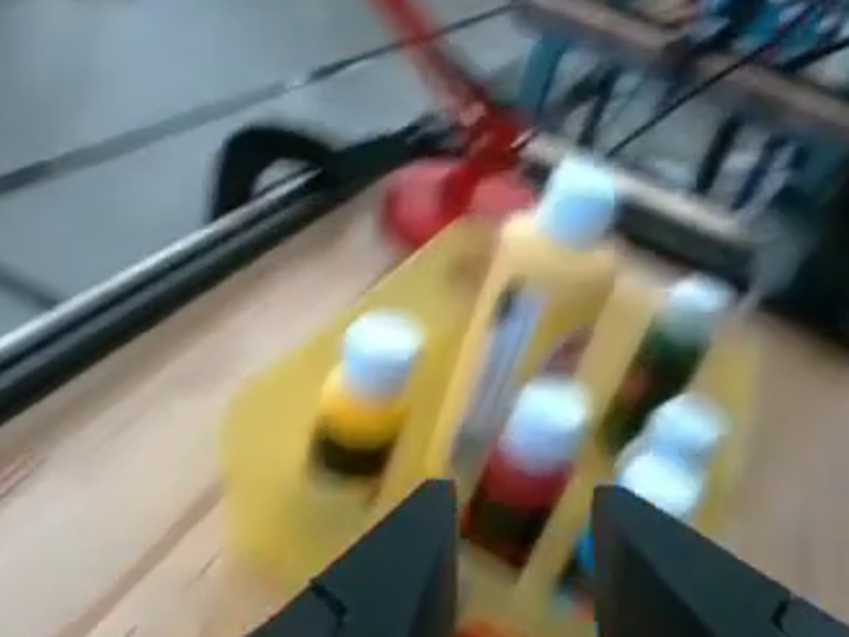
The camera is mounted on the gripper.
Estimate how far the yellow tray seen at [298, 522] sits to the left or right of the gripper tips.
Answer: 68 millimetres left to line up with the yellow tray.
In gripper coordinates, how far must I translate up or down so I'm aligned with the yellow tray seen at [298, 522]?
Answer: The TCP, moving up or down in the gripper's frame to center on the yellow tray seen at [298, 522], needs to go 94 millimetres down.
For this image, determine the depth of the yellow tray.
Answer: Approximately 306 millimetres.
